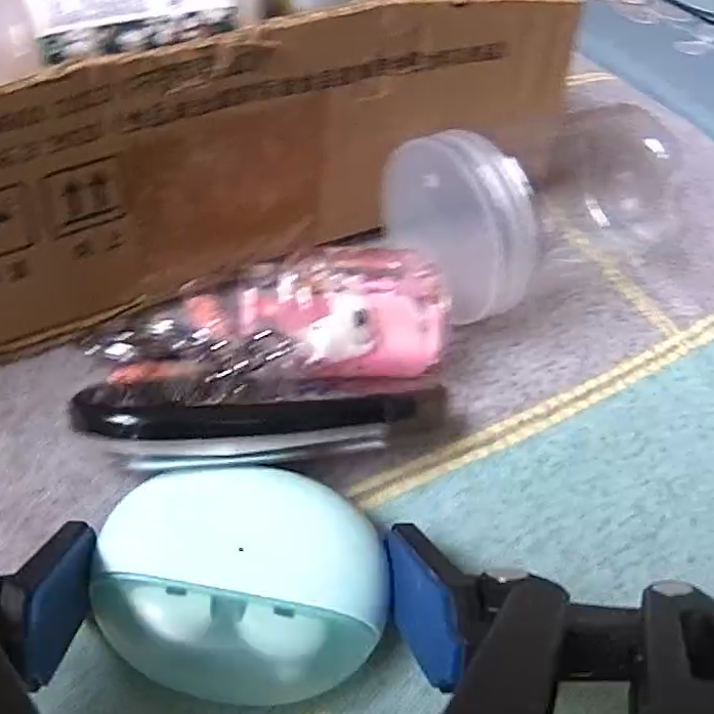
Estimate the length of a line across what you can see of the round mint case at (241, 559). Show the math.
Real size: about 4.6 cm
Edge pixels: (236, 706), (245, 467)
Size in pixels = sqrt((245 - 236)^2 + (706 - 467)^2) = 239 px
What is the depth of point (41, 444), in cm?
18.4
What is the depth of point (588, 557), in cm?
16.4
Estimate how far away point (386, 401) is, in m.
0.171
